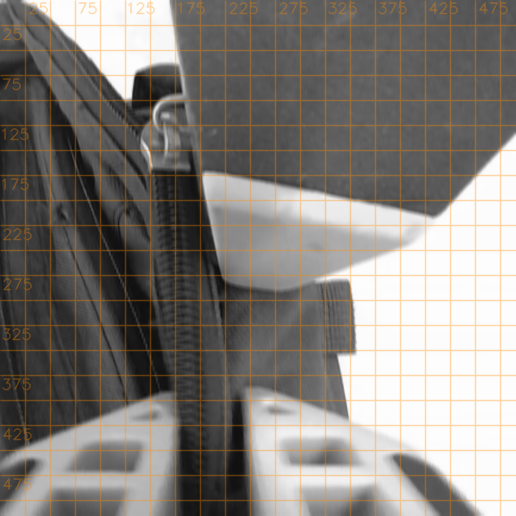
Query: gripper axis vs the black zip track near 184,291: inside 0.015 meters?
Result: no
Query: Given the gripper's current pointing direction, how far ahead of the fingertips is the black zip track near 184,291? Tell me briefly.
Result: Approximately 0.006 meters.
